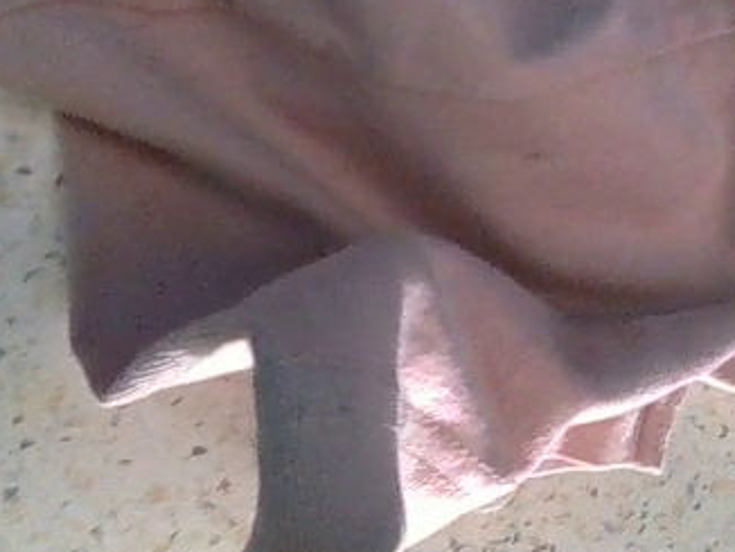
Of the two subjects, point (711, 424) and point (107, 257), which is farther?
point (711, 424)

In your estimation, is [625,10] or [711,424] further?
[711,424]

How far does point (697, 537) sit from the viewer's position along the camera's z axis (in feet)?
0.77

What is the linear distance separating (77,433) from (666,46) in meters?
0.13

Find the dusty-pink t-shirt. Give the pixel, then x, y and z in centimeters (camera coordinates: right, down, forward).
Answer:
(533,50), at (2.9, -3.9, 15.3)

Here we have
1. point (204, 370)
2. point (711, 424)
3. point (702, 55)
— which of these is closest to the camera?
point (204, 370)

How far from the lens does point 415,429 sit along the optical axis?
0.13 metres

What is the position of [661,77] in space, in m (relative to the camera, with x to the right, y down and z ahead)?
(0.056, -0.037, 0.168)

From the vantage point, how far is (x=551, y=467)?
8.05 inches

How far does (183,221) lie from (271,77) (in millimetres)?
31

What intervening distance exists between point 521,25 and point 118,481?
112 mm

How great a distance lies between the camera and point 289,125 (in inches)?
6.25

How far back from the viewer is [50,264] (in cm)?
15.5

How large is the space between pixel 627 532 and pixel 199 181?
143 millimetres

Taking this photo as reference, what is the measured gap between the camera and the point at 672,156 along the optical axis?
0.564ft

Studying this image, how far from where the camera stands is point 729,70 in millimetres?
174

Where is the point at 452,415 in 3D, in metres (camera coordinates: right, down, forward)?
(0.012, 0.020, 0.128)

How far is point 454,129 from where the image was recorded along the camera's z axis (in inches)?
6.17
